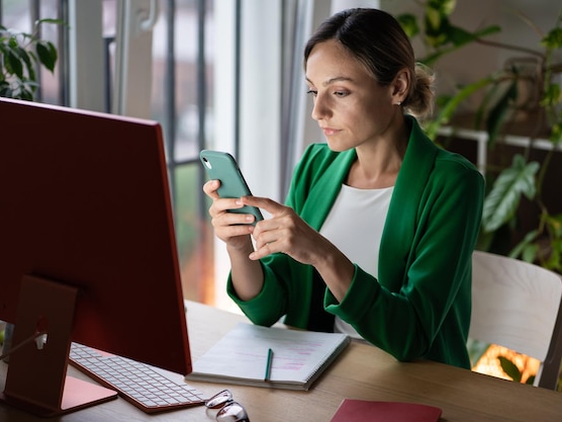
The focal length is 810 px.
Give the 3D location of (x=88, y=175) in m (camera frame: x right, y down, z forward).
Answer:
(-0.25, -0.05, 1.04)

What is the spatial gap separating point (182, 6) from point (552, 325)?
1572 millimetres

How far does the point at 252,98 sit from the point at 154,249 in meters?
1.89

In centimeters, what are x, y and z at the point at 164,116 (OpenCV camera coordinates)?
(-37, -30, 261)

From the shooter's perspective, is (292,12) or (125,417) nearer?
(125,417)

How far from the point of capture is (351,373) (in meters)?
1.34

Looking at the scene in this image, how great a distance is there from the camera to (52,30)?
2.08 meters

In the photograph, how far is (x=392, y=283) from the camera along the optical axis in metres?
1.56

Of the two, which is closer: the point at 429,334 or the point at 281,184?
the point at 429,334

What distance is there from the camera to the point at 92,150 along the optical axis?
1.02 m

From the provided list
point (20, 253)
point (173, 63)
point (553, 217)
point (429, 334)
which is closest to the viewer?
point (20, 253)

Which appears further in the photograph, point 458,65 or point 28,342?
point 458,65

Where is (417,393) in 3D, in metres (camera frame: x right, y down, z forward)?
(0.22, 0.29, 1.28)

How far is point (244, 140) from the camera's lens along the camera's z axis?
2.90 metres

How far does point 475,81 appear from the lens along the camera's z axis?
349cm

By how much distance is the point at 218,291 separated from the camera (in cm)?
290

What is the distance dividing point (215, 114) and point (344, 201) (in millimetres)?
1188

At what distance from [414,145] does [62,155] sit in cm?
78

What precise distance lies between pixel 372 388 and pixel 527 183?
172 cm

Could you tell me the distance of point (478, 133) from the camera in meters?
3.10

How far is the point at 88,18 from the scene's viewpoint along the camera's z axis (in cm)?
209

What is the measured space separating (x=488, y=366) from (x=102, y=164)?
2.04m

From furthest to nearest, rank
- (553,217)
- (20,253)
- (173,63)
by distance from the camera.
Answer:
1. (553,217)
2. (173,63)
3. (20,253)
